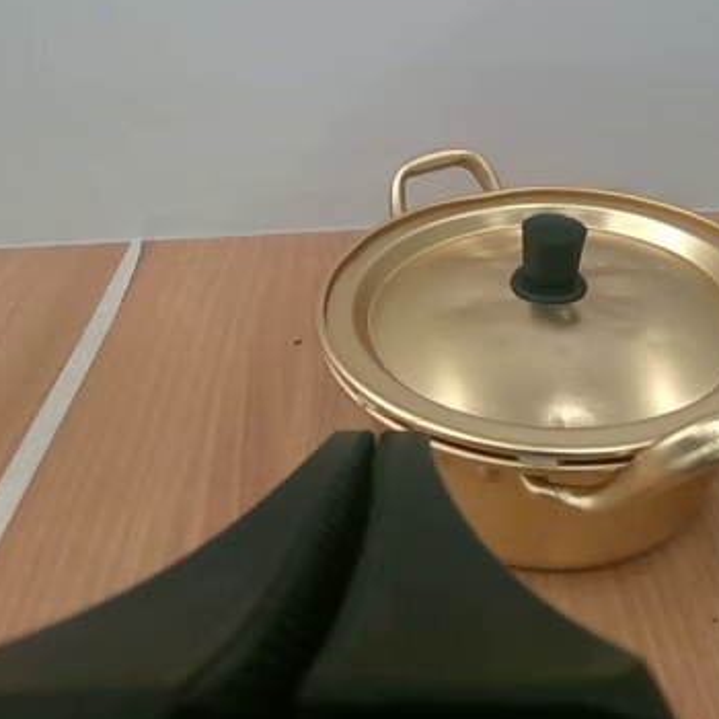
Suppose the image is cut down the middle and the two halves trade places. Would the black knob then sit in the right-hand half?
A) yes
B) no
B)
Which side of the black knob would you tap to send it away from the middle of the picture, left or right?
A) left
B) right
A)
